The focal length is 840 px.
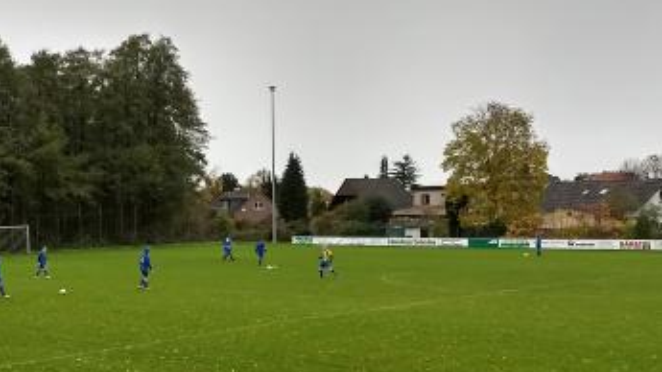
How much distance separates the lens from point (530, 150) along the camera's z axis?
252 feet

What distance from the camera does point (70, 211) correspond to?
73157mm

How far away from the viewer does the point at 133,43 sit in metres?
77.8

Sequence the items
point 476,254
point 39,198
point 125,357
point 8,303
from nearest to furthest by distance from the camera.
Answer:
1. point 125,357
2. point 8,303
3. point 476,254
4. point 39,198

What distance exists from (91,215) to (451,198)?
3313 cm

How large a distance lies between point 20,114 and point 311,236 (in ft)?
91.5

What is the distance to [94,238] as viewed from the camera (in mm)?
75689

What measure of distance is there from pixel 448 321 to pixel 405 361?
6.45m

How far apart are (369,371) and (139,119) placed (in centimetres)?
6522

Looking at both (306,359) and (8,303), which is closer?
(306,359)

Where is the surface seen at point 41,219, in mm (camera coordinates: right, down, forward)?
(-25002, 2867, 70599)

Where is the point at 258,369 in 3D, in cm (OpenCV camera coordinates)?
(-130, 328, 1494)

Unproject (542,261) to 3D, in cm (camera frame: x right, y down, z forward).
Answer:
(1173, 429, 4882)

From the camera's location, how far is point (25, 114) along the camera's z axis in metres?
68.3

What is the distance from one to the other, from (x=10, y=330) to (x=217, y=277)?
17.5m

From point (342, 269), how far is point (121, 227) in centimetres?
4107

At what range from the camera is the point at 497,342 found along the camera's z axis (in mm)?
18553

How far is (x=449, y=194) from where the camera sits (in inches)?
3097

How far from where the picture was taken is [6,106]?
67.0 m

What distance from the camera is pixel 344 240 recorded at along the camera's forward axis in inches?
2891

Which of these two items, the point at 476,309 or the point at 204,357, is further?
the point at 476,309

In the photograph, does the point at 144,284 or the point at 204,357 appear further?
the point at 144,284

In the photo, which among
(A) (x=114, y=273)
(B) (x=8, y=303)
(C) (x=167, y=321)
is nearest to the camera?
(C) (x=167, y=321)
